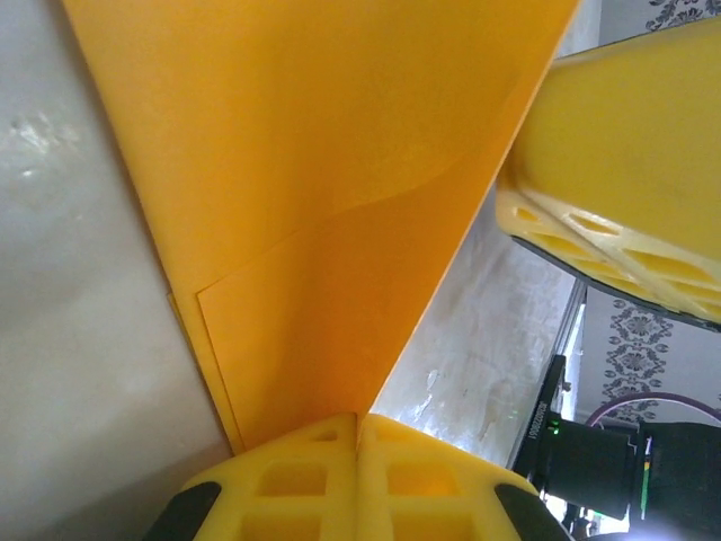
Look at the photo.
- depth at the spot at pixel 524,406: 32 cm
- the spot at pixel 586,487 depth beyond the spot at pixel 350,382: 24 cm
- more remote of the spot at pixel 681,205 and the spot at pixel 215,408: the spot at pixel 215,408
